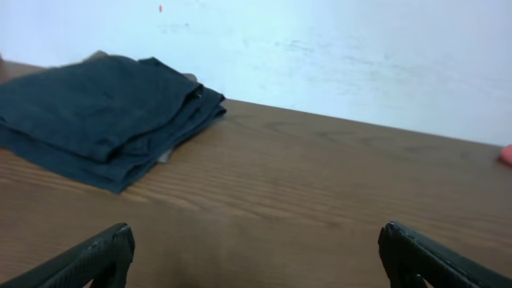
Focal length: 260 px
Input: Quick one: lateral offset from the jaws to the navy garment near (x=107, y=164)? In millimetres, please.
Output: 189 mm to the left.
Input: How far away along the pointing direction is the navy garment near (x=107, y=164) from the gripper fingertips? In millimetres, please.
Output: Estimated 211 mm.
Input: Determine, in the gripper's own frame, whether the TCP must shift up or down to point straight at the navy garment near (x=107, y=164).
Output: Move down.
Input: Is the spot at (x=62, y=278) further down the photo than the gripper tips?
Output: Yes.
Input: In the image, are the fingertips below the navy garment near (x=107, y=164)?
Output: Yes.
